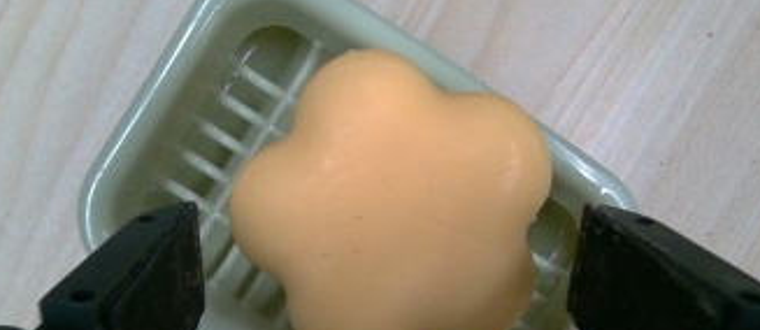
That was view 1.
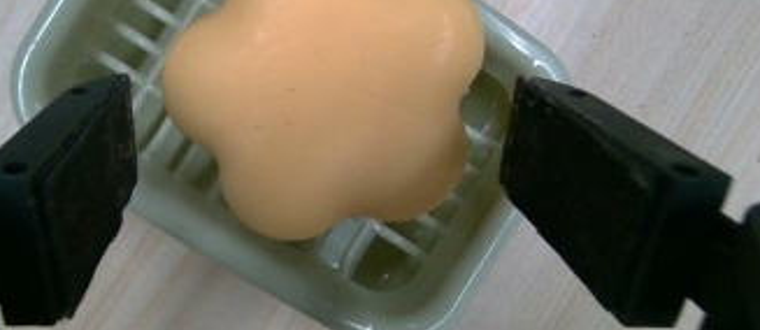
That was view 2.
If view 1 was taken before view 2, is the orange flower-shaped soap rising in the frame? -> yes
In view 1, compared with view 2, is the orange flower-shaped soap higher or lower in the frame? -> lower
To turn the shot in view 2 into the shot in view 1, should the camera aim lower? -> no
